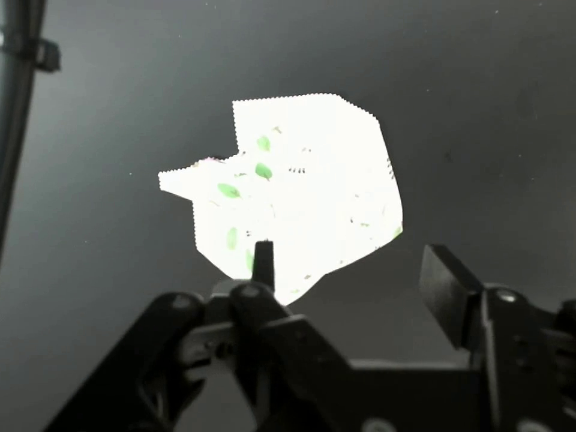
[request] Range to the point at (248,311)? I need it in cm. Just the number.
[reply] 11.4
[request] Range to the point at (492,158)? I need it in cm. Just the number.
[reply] 34.1
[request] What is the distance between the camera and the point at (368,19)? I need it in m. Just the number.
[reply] 0.305
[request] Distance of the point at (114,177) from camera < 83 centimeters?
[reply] yes
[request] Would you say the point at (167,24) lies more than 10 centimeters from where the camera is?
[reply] yes
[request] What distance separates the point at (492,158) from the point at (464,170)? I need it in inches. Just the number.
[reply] 0.9
